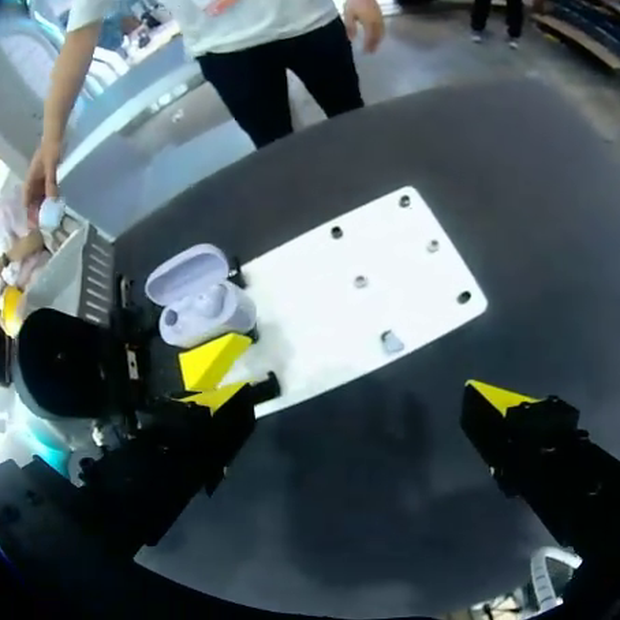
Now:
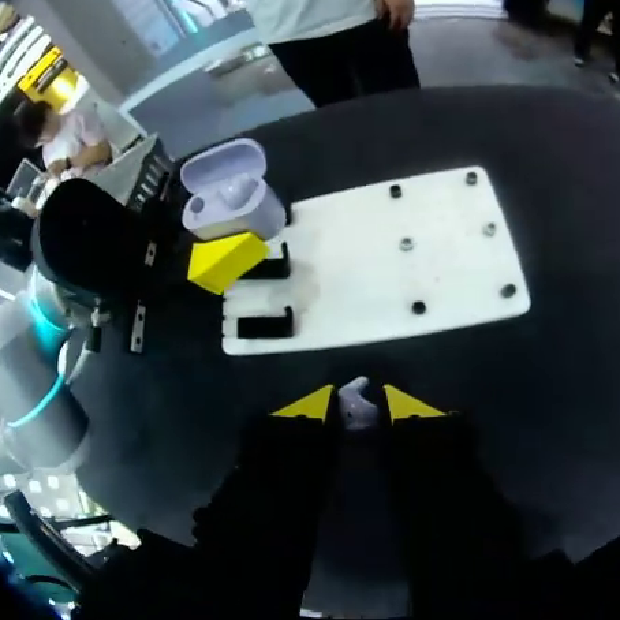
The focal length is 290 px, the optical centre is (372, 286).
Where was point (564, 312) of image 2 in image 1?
[520, 300]
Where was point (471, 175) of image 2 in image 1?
[404, 198]
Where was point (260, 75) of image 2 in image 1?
[169, 124]
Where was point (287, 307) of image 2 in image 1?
[270, 372]
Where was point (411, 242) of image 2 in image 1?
[364, 278]
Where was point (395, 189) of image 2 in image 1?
[335, 230]
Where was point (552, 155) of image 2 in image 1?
[474, 153]
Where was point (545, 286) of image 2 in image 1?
[498, 282]
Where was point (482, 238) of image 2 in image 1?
[428, 256]
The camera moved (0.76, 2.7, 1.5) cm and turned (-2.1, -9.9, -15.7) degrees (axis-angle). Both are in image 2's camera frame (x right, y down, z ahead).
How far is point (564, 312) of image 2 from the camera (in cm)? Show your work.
Match in image 1: (520, 300)
Lens distortion: too large to triangulate
Depth ≈ 21.6 cm
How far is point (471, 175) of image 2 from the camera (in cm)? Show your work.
Match in image 1: (404, 198)
Lens distortion: too large to triangulate
Depth ≈ 26.1 cm
